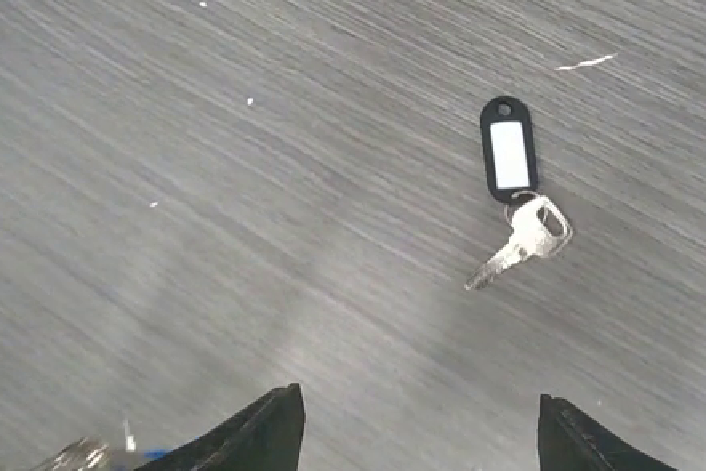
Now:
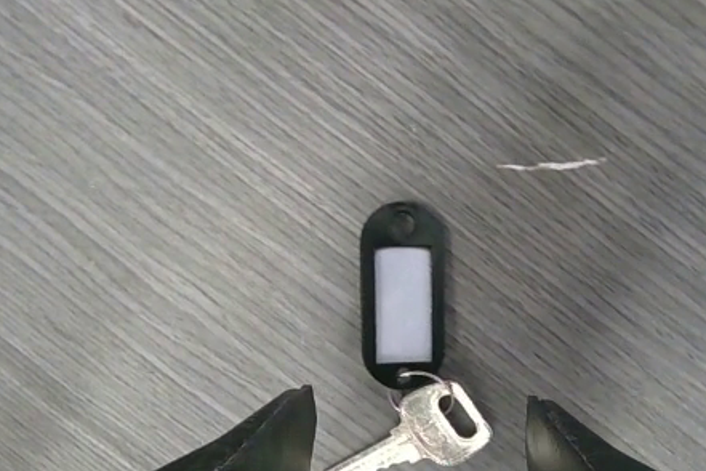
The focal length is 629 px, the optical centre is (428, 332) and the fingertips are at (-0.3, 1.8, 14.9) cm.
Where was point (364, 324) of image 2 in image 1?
[487, 169]
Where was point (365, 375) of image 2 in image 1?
[491, 201]
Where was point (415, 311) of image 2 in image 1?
[517, 158]
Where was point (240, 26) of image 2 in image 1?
[398, 20]
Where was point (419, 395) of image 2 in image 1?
[524, 212]
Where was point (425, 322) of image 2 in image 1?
[523, 163]
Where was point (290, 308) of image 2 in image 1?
[438, 176]
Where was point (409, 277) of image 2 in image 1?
[511, 139]
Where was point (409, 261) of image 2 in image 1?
[509, 130]
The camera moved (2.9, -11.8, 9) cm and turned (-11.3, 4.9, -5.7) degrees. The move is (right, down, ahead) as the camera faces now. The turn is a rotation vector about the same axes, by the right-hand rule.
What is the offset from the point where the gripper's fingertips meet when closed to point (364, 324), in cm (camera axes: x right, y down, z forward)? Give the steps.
Match in image 1: (487, 169)
Lens distortion: small
With the camera's turn undone = (487, 169) rotated by (11.3, -4.9, 5.7) degrees = (459, 34)
Parallax in y = 34 - 324 = -290 px
Pixels from centre = 34 - 332 = -298 px
Depth = (focal length * move down - pixels from centre * move ahead) / parallax = (629 * (-11.8) - (-298) * 9) / (-290) = (-7422.2 - (-2682)) / (-290) = -4740.2 / (-290) = 16.3 cm
Right of the camera = (x - centre x) * depth / focal length = (364 - 428) * 16.3 / 629 = -1.7 cm
Down from the camera = (y - centre y) * depth / focal length = (324 - 332) * 16.3 / 629 = -0.2 cm
Offset = (right, down, depth) - fingertips = (-1.7, -0.2, 16.3) - (-0.3, 1.8, 14.9) = (-1.4, -2.0, 1.4) cm
Would the fingertips close on that exact spot? no
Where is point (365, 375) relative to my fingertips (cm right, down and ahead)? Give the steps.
Match in image 1: (491, 201)
Lens distortion: small
With the camera's turn undone = (491, 201) rotated by (11.3, -4.9, 5.7) degrees = (459, 70)
Parallax in y = 70 - 375 = -305 px
Pixels from centre = 70 - 332 = -262 px
Depth = (focal length * move down - pixels from centre * move ahead) / parallax = (629 * (-11.8) - (-262) * 9) / (-305) = (-7422.2 - (-2358)) / (-305) = -5064.2 / (-305) = 16.6 cm
Right of the camera = (x - centre x) * depth / focal length = (365 - 428) * 16.6 / 629 = -1.7 cm
Down from the camera = (y - centre y) * depth / focal length = (375 - 332) * 16.6 / 629 = 1.1 cm
Offset = (right, down, depth) - fingertips = (-1.7, 1.1, 16.6) - (-0.3, 1.8, 14.9) = (-1.4, -0.7, 1.7) cm
Would the fingertips close on that exact spot? no
